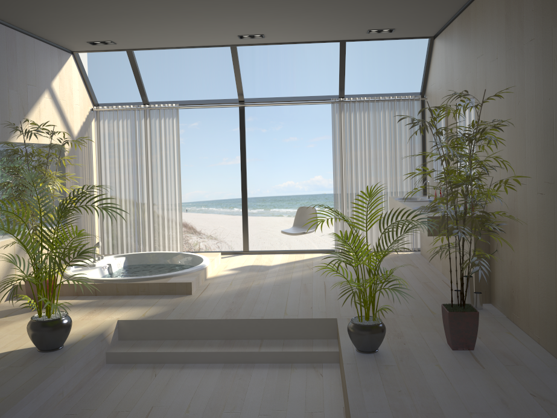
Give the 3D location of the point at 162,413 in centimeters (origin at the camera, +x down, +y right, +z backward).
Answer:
(128, -73, -347)

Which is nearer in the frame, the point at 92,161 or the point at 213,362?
the point at 213,362

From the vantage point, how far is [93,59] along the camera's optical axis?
15578 mm

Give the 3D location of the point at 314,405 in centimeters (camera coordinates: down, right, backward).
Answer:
(125, 23, -351)

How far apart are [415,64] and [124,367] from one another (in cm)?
1463

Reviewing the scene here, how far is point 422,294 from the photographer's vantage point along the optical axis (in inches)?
201

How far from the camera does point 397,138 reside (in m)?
7.12

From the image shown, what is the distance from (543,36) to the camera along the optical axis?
3.40m

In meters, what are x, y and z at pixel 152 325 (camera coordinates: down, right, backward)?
(0.97, -1.05, -4.55)

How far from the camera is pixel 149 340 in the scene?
456cm

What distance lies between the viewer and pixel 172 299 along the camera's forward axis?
5.17 metres

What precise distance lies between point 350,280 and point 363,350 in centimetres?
47

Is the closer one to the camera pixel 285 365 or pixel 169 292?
pixel 285 365

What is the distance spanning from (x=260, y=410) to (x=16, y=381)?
1.51 metres

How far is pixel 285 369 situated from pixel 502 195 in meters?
2.20

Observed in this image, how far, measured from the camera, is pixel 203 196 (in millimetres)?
17416

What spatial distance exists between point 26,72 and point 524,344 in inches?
210

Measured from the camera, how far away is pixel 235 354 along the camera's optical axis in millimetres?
4238

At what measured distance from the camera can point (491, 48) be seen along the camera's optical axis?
439 centimetres

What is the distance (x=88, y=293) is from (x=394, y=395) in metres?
3.49

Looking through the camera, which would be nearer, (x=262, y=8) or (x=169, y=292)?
(x=262, y=8)

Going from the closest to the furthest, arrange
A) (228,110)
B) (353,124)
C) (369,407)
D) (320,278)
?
(369,407) < (320,278) < (353,124) < (228,110)

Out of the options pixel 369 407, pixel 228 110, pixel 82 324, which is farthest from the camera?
pixel 228 110
